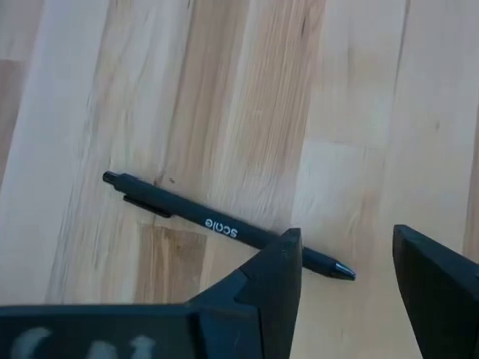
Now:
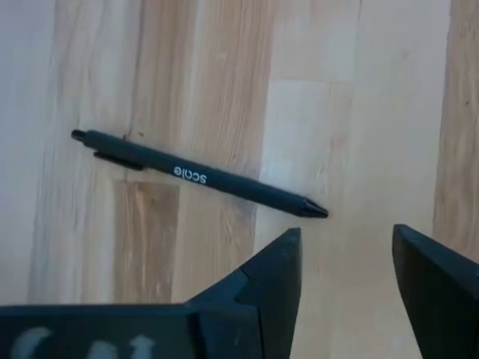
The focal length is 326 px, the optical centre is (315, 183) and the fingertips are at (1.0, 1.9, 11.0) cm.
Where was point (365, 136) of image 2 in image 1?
[395, 201]
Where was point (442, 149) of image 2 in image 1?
[469, 219]
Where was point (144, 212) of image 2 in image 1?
[168, 258]
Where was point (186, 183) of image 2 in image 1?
[214, 233]
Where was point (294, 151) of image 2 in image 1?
[325, 210]
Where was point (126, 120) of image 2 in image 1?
[158, 166]
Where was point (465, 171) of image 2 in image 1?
out of view
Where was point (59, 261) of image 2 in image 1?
[76, 300]
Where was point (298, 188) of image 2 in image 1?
[327, 246]
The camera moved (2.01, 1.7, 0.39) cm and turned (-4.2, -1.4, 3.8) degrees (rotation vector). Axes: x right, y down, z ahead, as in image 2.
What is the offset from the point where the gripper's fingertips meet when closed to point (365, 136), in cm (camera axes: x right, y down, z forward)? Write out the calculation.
Same point in image 1: (395, 201)
Lens distortion: small
With the camera's turn undone = (395, 201) rotated by (4.2, 1.4, -3.8) degrees = (404, 172)
Disparity in x = 404 - 365 = 39 px
Pixels from centre = 404 - 315 = 89 px
Depth = (focal length × move right - pixels from centre × move ahead) / disparity = (326 × 2.01 - 89 × 0.39) / 39 = (655.26 - 34.71) / 39 = 620.55 / 39 = 15.9 cm
Right of the camera = (x - centre x) × depth / focal length = (365 - 315) × 15.9 / 326 = 2.4 cm
Down from the camera = (y - centre y) × depth / focal length = (136 - 183) × 15.9 / 326 = -2.3 cm
Offset = (right, down, depth) - fingertips = (2.4, -2.3, 15.9) - (1.0, 1.9, 11.0) = (1.4, -4.2, 4.9) cm
Would the fingertips close on that exact spot? no
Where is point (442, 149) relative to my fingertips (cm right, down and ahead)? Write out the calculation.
Same point in image 1: (469, 219)
Lens distortion: small
With the camera's turn undone = (469, 219) rotated by (4.2, 1.4, -3.8) degrees = (479, 185)
Disparity in x = 479 - 442 = 37 px
Pixels from centre = 479 - 315 = 164 px
Depth = (focal length × move right - pixels from centre × move ahead) / disparity = (326 × 2.01 - 164 × 0.39) / 37 = (655.26 - 63.96) / 37 = 591.3 / 37 = 16.0 cm
Right of the camera = (x - centre x) × depth / focal length = (442 - 315) × 16.0 / 326 = 6.2 cm
Down from the camera = (y - centre y) × depth / focal length = (149 - 183) × 16.0 / 326 = -1.7 cm
Offset = (right, down, depth) - fingertips = (6.2, -1.7, 16.0) - (1.0, 1.9, 11.0) = (5.2, -3.6, 5.0) cm
Would the fingertips close on that exact spot? no
